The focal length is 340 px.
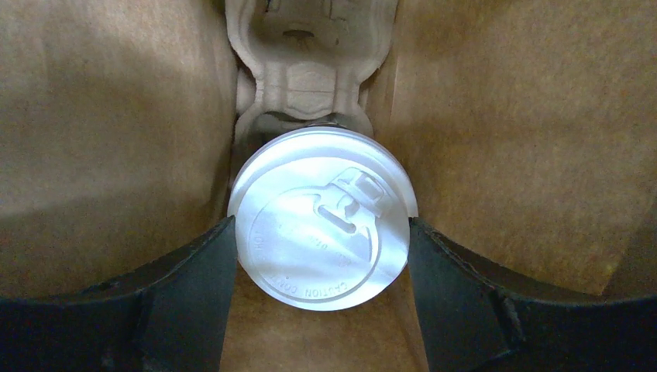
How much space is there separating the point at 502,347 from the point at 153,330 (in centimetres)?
7.3

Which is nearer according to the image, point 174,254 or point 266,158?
point 174,254

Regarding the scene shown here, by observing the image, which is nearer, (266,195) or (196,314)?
(196,314)

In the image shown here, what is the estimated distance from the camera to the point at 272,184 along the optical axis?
137mm

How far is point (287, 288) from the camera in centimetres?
15.5

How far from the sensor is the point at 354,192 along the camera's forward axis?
0.449 ft

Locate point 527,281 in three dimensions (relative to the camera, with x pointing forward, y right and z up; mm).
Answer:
(77, 47, -22)

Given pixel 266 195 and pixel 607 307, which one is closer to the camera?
pixel 607 307

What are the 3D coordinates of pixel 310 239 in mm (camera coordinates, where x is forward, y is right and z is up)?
(147, -7, -23)

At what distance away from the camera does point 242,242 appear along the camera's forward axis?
147 millimetres

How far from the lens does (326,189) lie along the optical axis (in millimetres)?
137

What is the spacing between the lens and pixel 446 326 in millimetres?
98

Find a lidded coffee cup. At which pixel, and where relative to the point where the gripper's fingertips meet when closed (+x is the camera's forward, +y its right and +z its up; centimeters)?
(322,225), offset (-0.5, 0.0, 0.0)

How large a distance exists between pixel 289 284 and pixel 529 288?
0.346 feet

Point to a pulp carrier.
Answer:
(298, 70)

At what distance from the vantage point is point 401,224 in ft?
0.460

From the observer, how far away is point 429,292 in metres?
0.114

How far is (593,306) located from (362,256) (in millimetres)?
107

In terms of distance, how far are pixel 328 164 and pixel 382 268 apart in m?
0.054
